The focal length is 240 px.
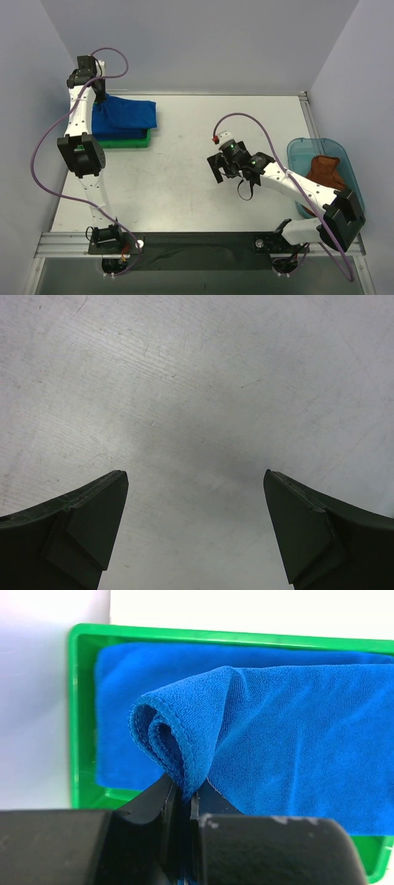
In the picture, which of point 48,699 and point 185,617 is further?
point 185,617

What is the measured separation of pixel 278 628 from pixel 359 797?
0.203 m

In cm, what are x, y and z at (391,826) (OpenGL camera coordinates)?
(15.8, -7.0, -19.3)

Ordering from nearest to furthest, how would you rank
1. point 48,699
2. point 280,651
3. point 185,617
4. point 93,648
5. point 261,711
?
1. point 261,711
2. point 280,651
3. point 48,699
4. point 93,648
5. point 185,617

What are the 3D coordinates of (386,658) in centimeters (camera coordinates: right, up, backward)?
(16.8, 7.3, -21.1)

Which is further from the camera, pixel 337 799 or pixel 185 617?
pixel 185 617

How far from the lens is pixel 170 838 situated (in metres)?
0.065

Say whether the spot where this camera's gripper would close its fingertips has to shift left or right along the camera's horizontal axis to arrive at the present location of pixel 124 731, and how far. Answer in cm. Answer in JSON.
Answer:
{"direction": "left", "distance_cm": 7.7}

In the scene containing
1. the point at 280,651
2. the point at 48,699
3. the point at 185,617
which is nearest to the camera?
the point at 280,651

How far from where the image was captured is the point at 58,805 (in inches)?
12.18

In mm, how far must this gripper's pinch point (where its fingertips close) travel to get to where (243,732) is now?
52

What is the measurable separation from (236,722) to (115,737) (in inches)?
6.58

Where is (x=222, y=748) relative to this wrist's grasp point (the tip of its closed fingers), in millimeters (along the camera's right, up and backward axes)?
(24, 11, -19)

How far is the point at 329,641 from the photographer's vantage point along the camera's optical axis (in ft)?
0.723

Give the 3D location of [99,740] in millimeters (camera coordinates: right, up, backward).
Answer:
(-115, 0, -286)

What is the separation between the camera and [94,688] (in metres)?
0.300

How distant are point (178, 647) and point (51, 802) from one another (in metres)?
0.242

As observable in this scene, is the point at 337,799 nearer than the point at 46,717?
Yes

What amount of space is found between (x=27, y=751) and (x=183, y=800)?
0.762ft

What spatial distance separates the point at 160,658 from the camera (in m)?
0.253

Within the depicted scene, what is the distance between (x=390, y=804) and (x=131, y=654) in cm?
27.6

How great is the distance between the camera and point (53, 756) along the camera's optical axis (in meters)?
0.285

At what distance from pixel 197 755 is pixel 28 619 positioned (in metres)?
0.227

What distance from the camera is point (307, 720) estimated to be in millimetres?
187

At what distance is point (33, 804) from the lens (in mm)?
272

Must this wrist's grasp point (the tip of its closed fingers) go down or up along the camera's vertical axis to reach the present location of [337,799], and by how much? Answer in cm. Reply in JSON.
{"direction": "down", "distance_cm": 3.0}

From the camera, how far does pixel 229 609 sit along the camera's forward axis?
0.294 m
